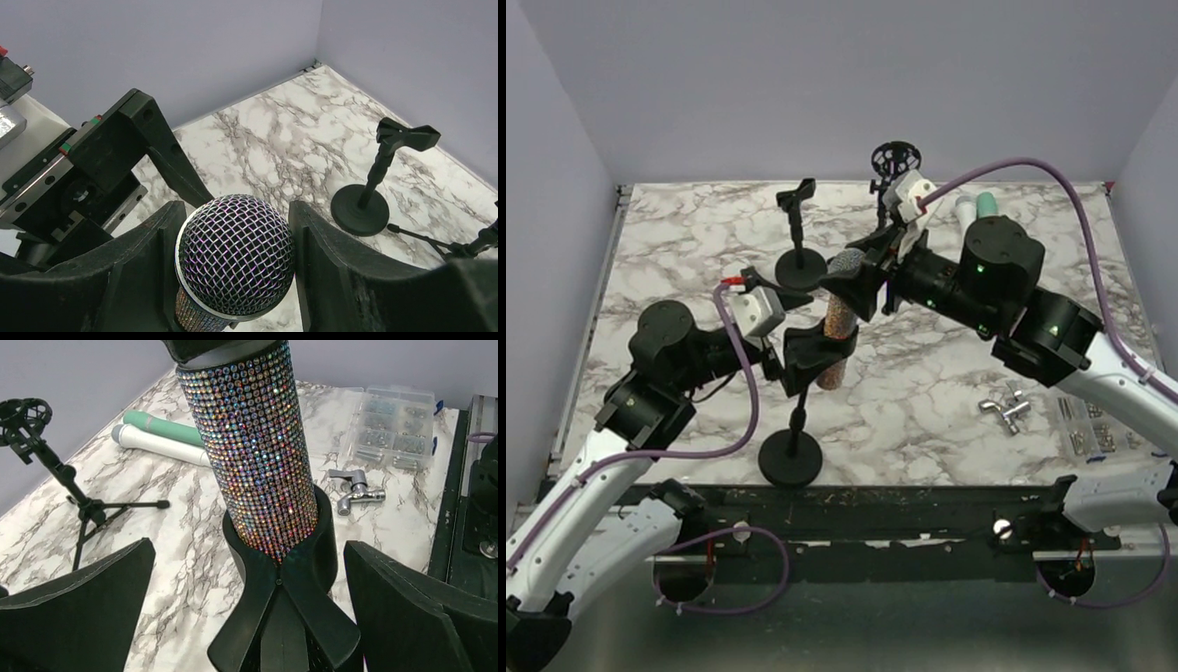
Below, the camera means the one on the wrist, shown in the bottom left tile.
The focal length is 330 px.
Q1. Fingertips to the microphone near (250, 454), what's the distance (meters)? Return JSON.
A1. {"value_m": 0.052}

